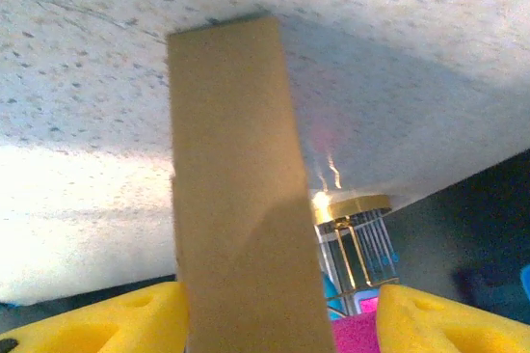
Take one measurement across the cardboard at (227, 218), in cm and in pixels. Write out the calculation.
True span ≈ 4.2 cm
Endpoints: (176, 227), (309, 205)
Span in pixels = √((309 − 176)² + (227 − 205)²) = 135 px
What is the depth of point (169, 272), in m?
0.792
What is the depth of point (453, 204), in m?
0.609
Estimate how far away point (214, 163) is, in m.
0.122
